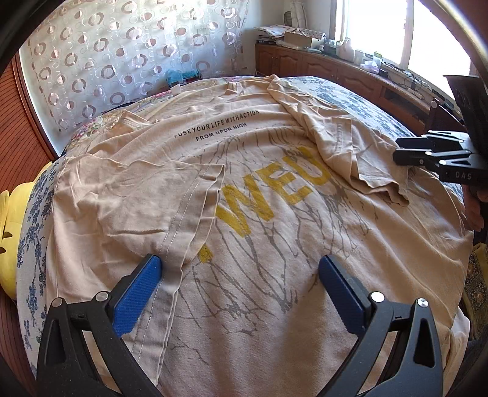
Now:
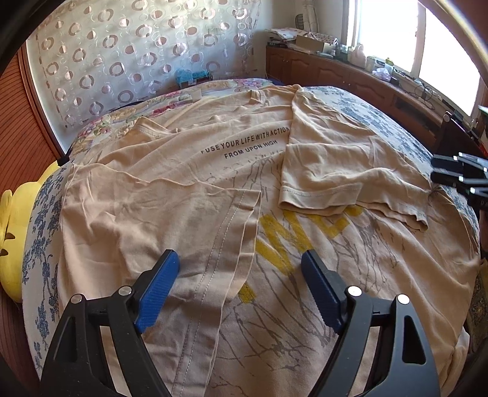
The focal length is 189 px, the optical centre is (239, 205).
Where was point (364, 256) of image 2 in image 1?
[328, 222]
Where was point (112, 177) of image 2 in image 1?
[98, 164]
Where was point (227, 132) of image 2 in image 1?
[201, 119]
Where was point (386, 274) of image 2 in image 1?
[356, 241]
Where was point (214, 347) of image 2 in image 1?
[172, 304]
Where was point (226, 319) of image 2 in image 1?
[185, 278]
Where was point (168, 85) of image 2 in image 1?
[159, 85]
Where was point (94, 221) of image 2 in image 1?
[80, 200]
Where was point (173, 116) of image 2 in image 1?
[154, 109]
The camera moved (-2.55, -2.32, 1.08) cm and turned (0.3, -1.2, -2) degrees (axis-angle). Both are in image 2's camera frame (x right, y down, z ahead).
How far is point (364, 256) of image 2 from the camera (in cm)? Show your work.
Match in image 1: (328, 222)
Lens distortion: too large to triangulate
Estimated depth ~ 11.6 cm
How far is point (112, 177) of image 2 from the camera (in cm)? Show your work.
Match in image 1: (98, 164)
Lens distortion: too large to triangulate
Estimated depth ~ 16.2 cm
